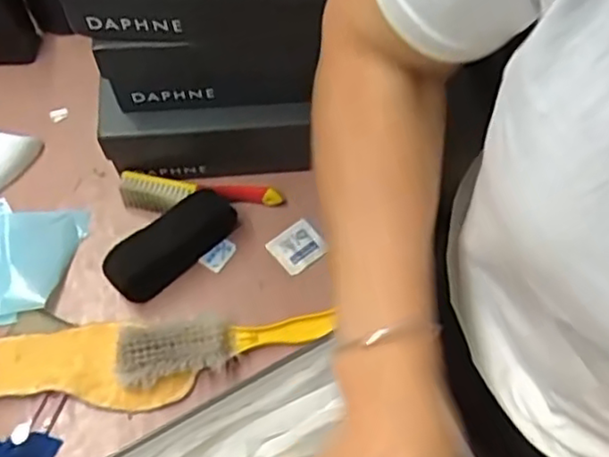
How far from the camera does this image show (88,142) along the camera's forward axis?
0.702m

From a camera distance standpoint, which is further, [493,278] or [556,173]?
[493,278]

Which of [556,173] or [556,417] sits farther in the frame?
[556,417]

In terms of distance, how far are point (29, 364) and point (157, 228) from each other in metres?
0.164

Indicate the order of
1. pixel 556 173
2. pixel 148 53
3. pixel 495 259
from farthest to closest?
pixel 148 53
pixel 495 259
pixel 556 173

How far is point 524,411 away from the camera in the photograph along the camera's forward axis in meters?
0.418

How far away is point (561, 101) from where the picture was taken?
250mm

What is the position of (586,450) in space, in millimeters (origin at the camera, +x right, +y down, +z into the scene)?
(160, 126, 387)

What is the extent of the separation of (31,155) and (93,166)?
0.202ft

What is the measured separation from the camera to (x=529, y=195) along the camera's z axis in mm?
281

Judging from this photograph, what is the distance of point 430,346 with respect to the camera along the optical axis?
13.77 inches

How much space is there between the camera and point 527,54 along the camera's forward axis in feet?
0.836

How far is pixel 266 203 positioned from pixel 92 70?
24.3 cm

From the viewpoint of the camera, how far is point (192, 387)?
1.980ft

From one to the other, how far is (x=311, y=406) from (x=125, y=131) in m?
0.294

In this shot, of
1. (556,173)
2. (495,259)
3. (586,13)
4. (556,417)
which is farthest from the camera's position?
(556,417)

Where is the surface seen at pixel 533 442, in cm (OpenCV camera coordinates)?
(14.0, 13.1, 41.8)

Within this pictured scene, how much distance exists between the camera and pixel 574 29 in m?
0.236

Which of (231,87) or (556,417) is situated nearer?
(556,417)

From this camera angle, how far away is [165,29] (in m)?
0.518

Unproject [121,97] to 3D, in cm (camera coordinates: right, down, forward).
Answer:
(-16.3, -11.7, 60.0)

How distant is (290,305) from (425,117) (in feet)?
0.999

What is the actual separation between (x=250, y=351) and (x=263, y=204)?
0.151m
